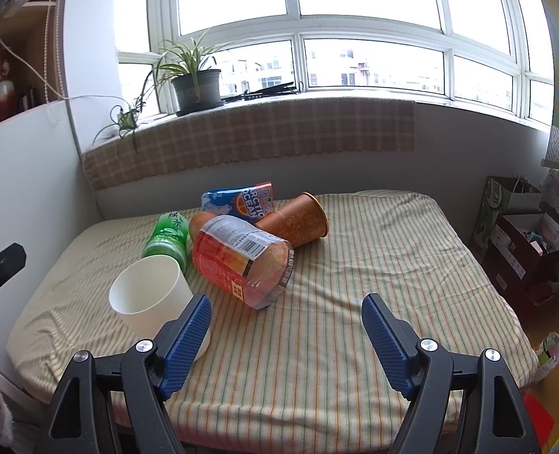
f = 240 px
What depth would a depth sensor at the camera report for the surface at column 239, row 283?
22.3 cm
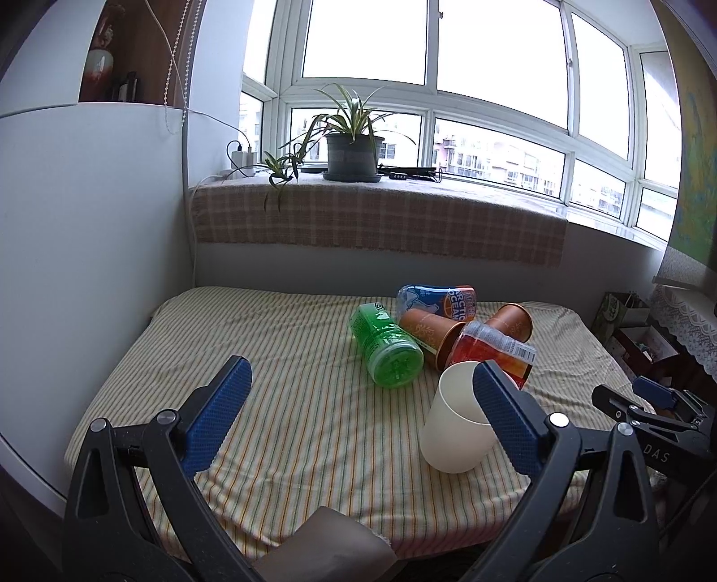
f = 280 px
What depth would a depth sensor at the camera report for the surface at column 543, row 187?
124.0 cm
